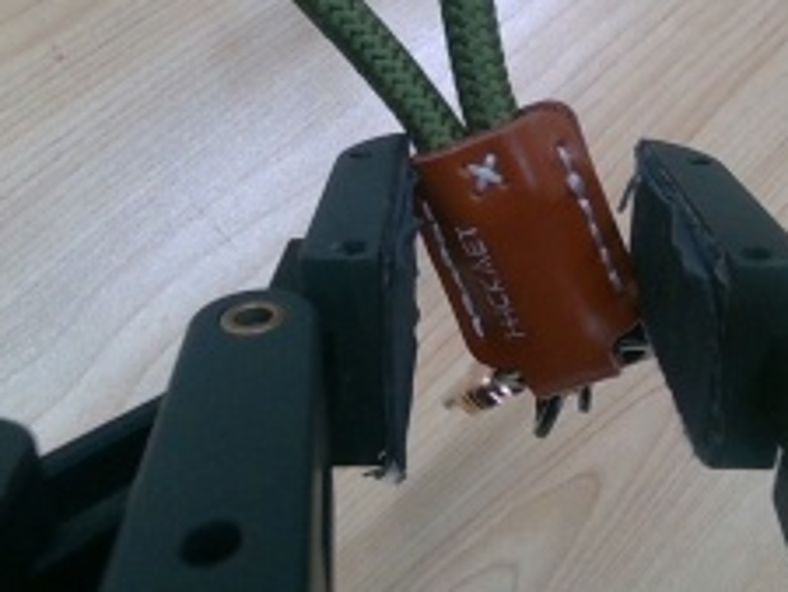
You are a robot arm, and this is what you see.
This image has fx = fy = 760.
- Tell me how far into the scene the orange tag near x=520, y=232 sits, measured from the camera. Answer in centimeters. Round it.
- The depth is 10 centimeters.
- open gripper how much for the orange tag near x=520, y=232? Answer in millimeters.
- About 25 millimeters, judging by the image.
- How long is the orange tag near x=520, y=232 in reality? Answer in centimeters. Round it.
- Maybe 4 centimeters.
